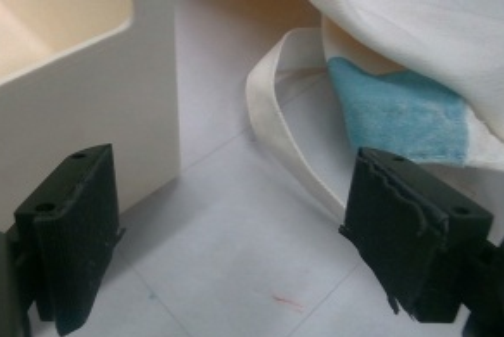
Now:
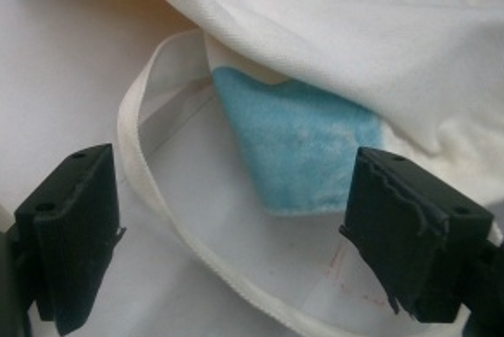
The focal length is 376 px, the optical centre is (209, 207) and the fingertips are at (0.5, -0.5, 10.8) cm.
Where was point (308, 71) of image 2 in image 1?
[416, 60]
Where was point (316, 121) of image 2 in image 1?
[414, 99]
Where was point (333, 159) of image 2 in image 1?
[425, 126]
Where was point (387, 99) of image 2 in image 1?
[475, 87]
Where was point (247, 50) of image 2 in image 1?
[369, 40]
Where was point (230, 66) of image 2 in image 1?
[344, 57]
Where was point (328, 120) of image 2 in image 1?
[423, 99]
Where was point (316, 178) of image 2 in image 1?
[410, 138]
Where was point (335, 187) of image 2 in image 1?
[425, 144]
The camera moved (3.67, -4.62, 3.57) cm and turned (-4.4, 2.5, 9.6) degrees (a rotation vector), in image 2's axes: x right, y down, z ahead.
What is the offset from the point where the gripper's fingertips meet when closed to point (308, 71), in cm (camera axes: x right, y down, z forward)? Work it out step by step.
Match in image 1: (416, 60)
Lens distortion: small
Without the rotation = (416, 60) rotated by (4.4, -2.5, -9.6) degrees = (372, -3)
Parallax in y = -3 - 71 = -74 px
Pixels from centre = -3 - 207 = -210 px
Depth = (focal length * move down - pixels from centre * move ahead) / parallax = (376 * (-4.62) - (-210) * 3.57) / (-74) = (-1737.12 - (-749.7)) / (-74) = -987.42 / (-74) = 13.3 cm
Right of the camera = (x - centre x) * depth / focal length = (308 - 209) * 13.3 / 376 = 3.5 cm
Down from the camera = (y - centre y) * depth / focal length = (71 - 207) * 13.3 / 376 = -4.8 cm
Offset = (right, down, depth) - fingertips = (3.5, -4.8, 13.3) - (0.5, -0.5, 10.8) = (3.0, -4.3, 2.5) cm
Would closing now pinch that exact spot? no
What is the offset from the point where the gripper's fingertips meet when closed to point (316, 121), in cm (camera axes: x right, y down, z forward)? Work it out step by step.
Match in image 1: (414, 99)
Lens distortion: small
Without the rotation = (414, 99) rotated by (4.4, -2.5, -9.6) degrees = (376, 38)
Parallax in y = 38 - 121 = -83 px
Pixels from centre = 38 - 207 = -169 px
Depth = (focal length * move down - pixels from centre * move ahead) / parallax = (376 * (-4.62) - (-169) * 3.57) / (-83) = (-1737.12 - (-603.33)) / (-83) = -1133.79 / (-83) = 13.7 cm
Right of the camera = (x - centre x) * depth / focal length = (316 - 209) * 13.7 / 376 = 3.9 cm
Down from the camera = (y - centre y) * depth / focal length = (121 - 207) * 13.7 / 376 = -3.1 cm
Offset = (right, down, depth) - fingertips = (3.9, -3.1, 13.7) - (0.5, -0.5, 10.8) = (3.4, -2.6, 2.9) cm
Would closing now pinch that exact spot? no
